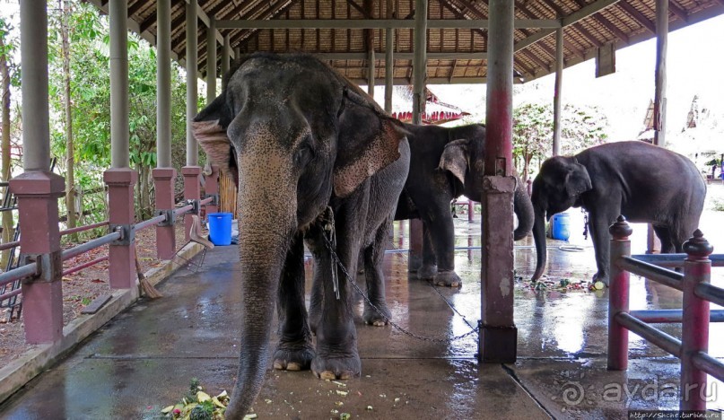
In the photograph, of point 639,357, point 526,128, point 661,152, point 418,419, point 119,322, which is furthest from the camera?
point 526,128

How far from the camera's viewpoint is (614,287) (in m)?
3.96

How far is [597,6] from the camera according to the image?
10953 mm

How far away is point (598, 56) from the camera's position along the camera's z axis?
1196cm

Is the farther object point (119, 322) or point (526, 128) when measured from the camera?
point (526, 128)

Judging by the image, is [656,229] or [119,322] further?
[656,229]

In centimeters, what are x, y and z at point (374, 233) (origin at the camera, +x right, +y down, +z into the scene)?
(12, 22, 541)

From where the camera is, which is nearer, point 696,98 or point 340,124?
point 340,124

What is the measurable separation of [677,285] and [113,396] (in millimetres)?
3234

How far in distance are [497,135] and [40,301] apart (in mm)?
3419

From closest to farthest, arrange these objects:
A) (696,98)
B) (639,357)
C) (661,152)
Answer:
(639,357) < (661,152) < (696,98)

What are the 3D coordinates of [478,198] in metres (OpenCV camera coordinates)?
(1.44, -0.14, 7.26)

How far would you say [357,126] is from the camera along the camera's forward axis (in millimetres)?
3689

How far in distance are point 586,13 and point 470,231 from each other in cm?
495

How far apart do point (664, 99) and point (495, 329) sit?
6516 millimetres

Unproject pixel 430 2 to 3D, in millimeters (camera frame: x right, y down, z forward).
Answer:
(1779, -5419, 15352)

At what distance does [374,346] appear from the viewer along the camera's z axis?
4672 millimetres

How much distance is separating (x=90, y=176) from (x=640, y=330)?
13.0 metres

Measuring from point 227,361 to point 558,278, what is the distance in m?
4.85

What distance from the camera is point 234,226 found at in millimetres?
11477

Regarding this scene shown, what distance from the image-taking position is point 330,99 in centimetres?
349

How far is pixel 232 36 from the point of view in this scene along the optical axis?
16.1 meters

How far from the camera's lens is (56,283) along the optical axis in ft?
13.8
